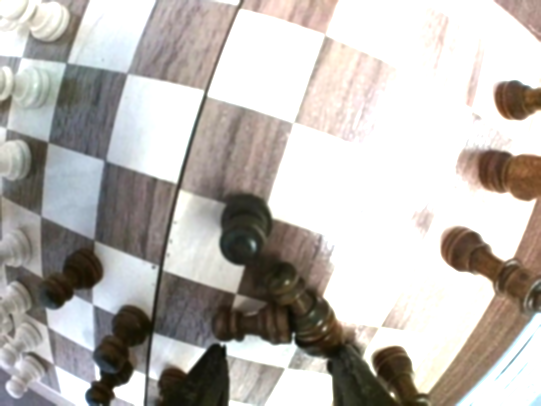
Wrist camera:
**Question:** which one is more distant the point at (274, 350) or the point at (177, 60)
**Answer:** point at (274, 350)

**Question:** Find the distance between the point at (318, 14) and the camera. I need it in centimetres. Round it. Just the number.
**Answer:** 7

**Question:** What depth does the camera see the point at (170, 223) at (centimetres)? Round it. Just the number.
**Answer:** 9

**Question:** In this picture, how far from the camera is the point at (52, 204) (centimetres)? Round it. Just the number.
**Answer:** 9

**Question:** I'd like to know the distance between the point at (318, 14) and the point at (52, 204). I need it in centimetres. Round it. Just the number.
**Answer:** 12

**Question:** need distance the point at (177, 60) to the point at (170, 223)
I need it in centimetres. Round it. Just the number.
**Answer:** 5

